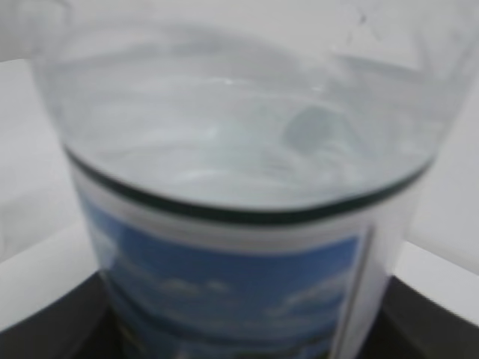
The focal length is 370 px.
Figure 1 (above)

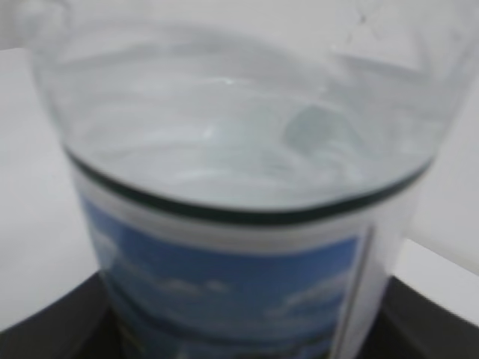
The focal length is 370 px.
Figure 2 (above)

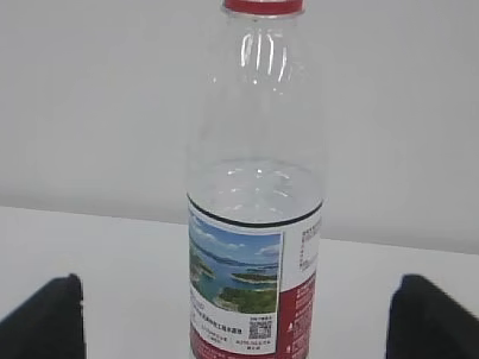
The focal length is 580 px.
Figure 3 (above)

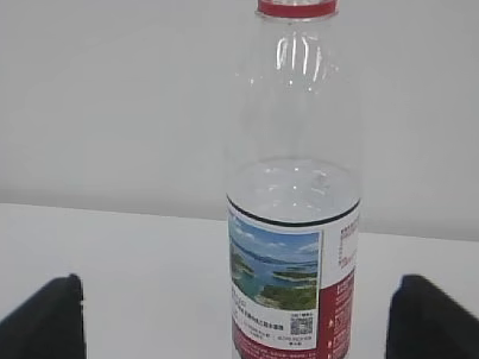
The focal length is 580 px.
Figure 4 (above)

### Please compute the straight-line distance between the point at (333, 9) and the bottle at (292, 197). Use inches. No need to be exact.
3

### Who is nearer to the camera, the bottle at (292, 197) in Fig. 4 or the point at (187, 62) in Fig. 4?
bottle at (292, 197) in Fig. 4

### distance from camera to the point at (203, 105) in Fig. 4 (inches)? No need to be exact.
18

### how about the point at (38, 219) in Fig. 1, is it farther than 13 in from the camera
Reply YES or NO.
YES

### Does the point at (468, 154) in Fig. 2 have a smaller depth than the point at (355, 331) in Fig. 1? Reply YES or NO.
NO

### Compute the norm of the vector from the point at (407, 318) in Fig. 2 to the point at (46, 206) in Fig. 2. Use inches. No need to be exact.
17

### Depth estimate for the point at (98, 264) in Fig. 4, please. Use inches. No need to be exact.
17

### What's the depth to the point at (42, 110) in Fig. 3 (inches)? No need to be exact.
19

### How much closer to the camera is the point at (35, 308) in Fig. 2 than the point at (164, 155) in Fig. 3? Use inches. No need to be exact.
7

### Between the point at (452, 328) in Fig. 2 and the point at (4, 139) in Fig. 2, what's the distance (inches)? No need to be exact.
24

